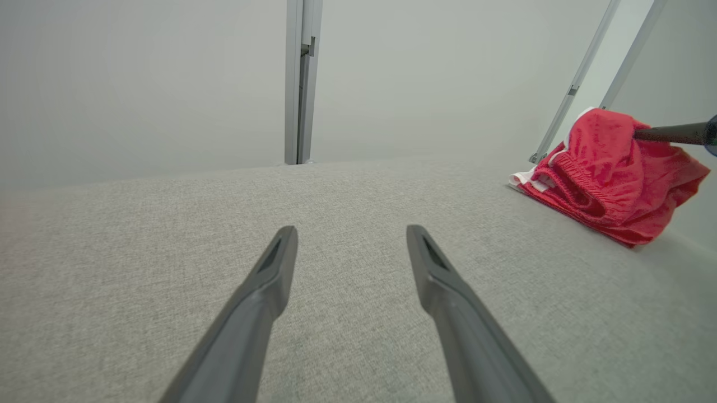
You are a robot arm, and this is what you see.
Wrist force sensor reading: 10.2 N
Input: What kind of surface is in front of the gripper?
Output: It is a flat, light grey surface with a fine speckled texture.
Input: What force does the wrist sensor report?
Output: 10.2 N
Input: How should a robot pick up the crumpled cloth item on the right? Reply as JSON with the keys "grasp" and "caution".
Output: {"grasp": "pinch a raised fold of the fabric and lift slowly", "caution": "avoid hitting the dark rod that is touching the cloth"}
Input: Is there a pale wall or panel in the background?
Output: Yes, there are pale panels behind the work surface.
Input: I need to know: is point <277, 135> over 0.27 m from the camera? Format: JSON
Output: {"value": true}
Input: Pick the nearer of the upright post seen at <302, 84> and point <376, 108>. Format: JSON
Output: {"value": "upright post seen at <302, 84>"}
